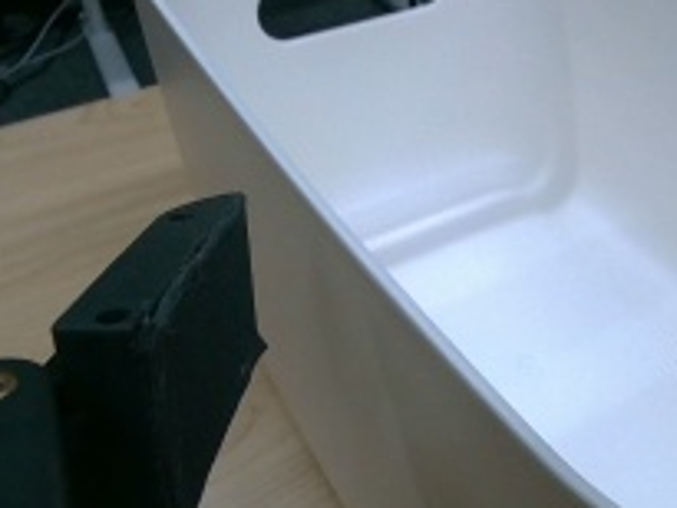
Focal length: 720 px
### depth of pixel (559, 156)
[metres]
0.328 metres.

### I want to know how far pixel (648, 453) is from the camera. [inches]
9.0 inches.

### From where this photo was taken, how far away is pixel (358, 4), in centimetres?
198.1 centimetres.

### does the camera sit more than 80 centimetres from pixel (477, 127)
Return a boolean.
False

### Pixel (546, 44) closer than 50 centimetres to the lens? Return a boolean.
True

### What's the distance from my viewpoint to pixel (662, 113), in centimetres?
28.2 centimetres.

